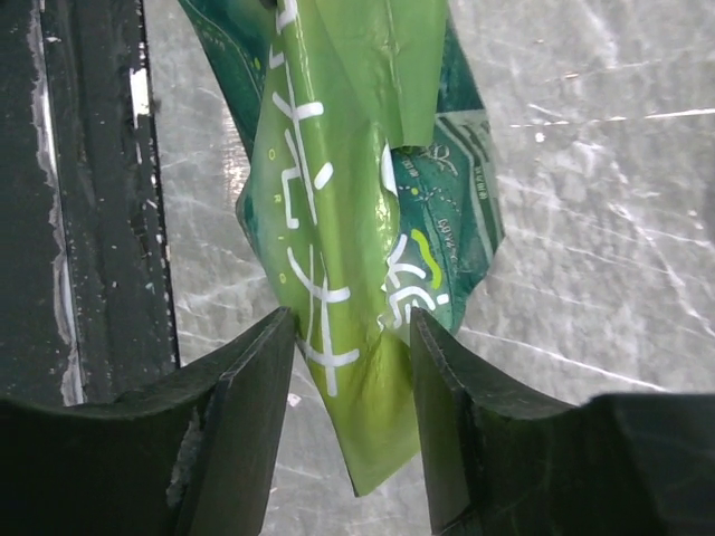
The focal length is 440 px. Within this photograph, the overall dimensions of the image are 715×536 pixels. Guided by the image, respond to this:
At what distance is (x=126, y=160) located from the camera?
284mm

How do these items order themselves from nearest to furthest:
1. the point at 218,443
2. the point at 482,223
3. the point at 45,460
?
the point at 45,460 → the point at 218,443 → the point at 482,223

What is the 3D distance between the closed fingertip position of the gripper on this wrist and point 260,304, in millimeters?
158

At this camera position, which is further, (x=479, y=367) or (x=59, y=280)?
(x=59, y=280)

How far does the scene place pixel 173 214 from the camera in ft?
0.945

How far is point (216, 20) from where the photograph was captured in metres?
0.166

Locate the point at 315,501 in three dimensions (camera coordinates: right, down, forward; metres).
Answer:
(-0.035, 0.163, 0.301)

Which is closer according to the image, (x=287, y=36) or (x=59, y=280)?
(x=287, y=36)

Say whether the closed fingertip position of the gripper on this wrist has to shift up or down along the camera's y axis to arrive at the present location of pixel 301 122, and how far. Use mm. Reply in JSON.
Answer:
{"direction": "up", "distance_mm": 58}

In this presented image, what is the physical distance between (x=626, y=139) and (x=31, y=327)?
16.42 inches

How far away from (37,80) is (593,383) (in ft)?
1.381

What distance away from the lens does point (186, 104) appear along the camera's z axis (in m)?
0.285

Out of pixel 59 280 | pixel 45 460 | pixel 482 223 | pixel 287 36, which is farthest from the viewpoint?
pixel 59 280

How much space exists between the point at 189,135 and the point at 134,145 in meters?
0.036

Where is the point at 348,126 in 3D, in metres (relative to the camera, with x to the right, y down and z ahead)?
(-0.005, -0.040, 0.127)

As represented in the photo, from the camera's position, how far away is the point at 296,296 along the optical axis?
0.472 ft

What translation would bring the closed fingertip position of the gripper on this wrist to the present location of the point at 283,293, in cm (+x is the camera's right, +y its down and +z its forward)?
(-2.2, -0.9, -0.2)

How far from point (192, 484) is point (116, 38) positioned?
0.310m

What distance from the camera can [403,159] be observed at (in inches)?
6.73

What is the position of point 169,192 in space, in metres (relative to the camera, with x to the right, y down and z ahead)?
(-0.129, -0.048, 0.287)

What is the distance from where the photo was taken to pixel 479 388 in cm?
8.2

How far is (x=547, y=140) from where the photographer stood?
29.7 centimetres

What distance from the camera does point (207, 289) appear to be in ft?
0.955

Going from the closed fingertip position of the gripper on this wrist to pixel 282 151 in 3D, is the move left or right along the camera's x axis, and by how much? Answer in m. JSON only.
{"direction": "left", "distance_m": 0.021}

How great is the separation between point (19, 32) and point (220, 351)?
0.301 meters

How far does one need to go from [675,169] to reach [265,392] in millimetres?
323
